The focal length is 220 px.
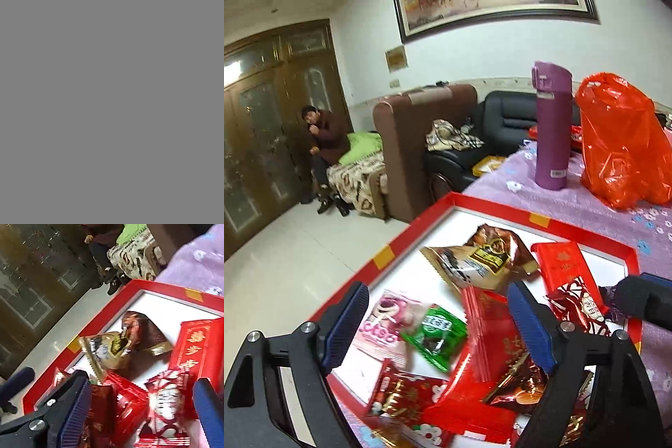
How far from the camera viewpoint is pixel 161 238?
1.261 m

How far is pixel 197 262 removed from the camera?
0.290 metres

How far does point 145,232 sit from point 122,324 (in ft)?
5.933

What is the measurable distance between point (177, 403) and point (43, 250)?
9.397ft

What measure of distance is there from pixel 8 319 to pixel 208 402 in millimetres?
2914

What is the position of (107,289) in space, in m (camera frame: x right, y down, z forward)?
(-0.060, -0.551, 2.586)

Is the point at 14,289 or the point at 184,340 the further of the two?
the point at 14,289

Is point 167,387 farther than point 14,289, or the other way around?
point 14,289

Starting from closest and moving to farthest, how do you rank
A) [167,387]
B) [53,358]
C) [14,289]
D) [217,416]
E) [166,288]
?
[217,416] → [167,387] → [166,288] → [53,358] → [14,289]

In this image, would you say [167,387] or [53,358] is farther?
[53,358]

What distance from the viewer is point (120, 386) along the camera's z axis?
0.213 meters

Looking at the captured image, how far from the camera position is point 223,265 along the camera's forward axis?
245 millimetres

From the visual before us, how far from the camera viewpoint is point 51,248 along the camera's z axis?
2.643 meters

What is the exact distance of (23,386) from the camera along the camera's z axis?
0.748ft

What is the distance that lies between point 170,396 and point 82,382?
75 millimetres

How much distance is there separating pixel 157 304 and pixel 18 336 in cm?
279.2

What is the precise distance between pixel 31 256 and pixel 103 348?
107.09 inches

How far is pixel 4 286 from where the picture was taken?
2.502 meters

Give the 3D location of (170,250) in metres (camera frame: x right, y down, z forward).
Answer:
(0.368, -0.545, 1.293)

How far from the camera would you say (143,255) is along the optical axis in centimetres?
158.2

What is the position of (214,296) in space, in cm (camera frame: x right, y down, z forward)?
(10.2, -3.9, 20.1)

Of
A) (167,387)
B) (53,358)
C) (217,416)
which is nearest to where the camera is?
(217,416)

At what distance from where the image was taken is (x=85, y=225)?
2.151 meters
